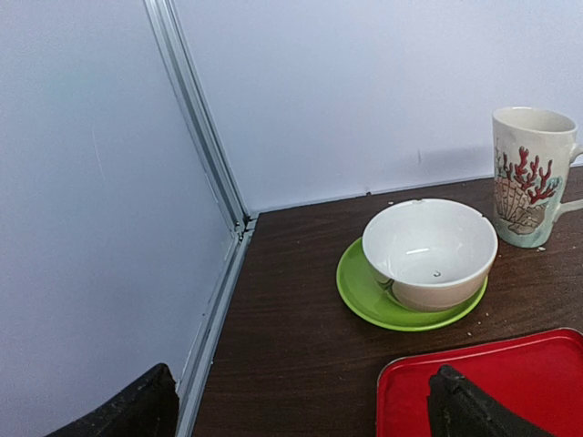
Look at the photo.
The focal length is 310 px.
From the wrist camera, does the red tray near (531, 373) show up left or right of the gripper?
right
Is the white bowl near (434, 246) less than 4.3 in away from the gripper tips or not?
No.
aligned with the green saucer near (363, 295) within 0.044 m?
No.
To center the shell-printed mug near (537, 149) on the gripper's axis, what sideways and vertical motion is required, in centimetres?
right by 21 and up by 6
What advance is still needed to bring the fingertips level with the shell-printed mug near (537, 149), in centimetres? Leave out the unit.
16
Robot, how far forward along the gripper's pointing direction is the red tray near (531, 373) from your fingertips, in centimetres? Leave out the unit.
5
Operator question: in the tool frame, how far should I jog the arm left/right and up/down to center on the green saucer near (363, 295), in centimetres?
right by 6 and down by 9
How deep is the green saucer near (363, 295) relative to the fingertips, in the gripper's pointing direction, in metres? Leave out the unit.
0.17
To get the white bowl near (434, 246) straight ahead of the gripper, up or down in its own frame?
down
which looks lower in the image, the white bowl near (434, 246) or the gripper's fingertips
The gripper's fingertips.
